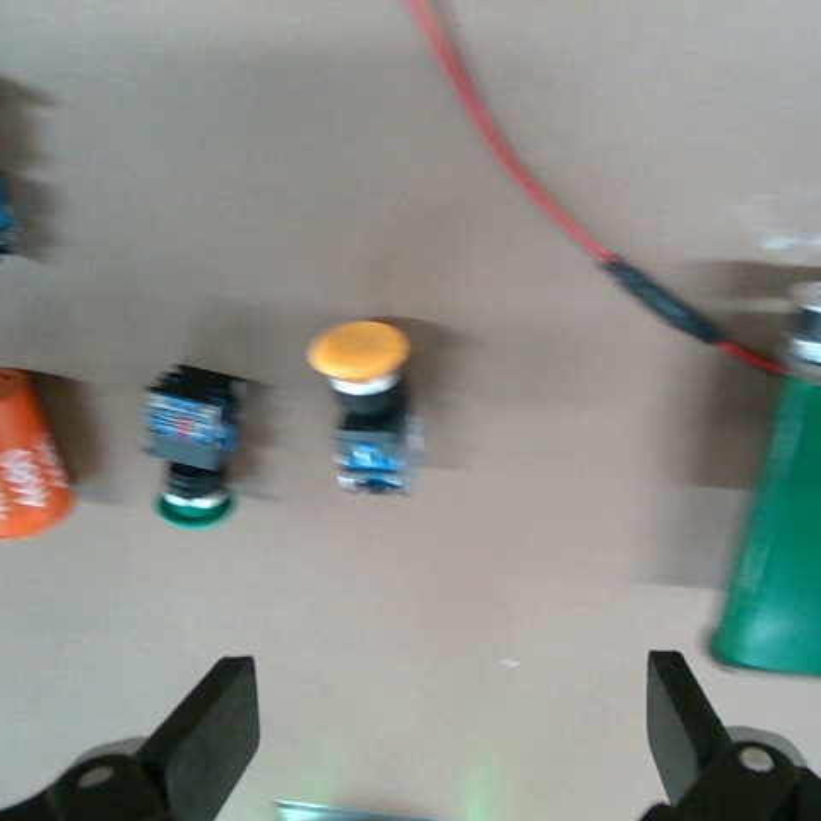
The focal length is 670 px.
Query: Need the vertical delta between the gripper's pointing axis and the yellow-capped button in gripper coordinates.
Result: 8.0 cm up.
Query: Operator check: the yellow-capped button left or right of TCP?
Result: Left.
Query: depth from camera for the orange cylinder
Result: 32.7 cm.
